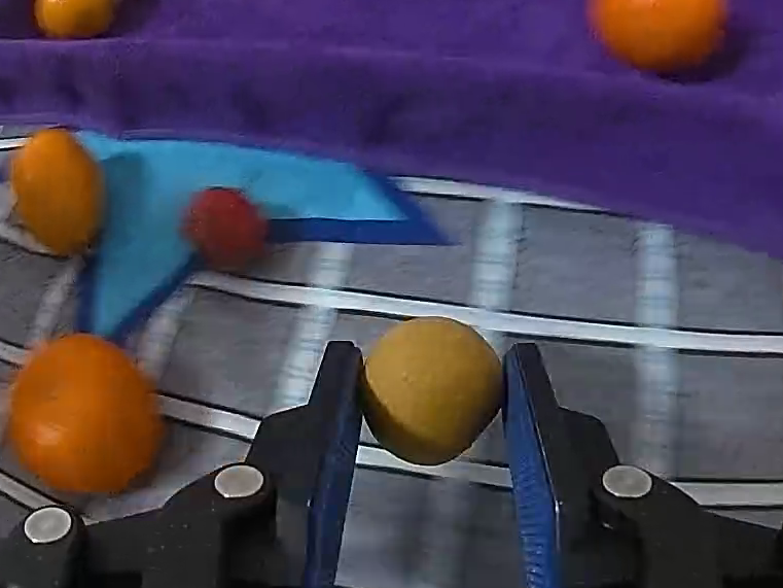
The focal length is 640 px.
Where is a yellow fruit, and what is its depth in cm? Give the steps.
Pixel: (428, 375)
Edge pixels: (378, 438), (480, 337)
Span in pixels = √((480 − 378)² + (438 − 337)²) = 144 px
Physical span ≈ 2.6 cm
Depth = focal length × physical span / span in pixels = 640 × 2.6 / 144 = 11.6 cm
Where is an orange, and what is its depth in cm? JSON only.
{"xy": [85, 426], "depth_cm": 11.9}
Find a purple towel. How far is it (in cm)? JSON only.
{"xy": [382, 3], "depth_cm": 23.3}
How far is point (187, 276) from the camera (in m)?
0.17
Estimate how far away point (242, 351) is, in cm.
15.5
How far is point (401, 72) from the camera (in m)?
0.16
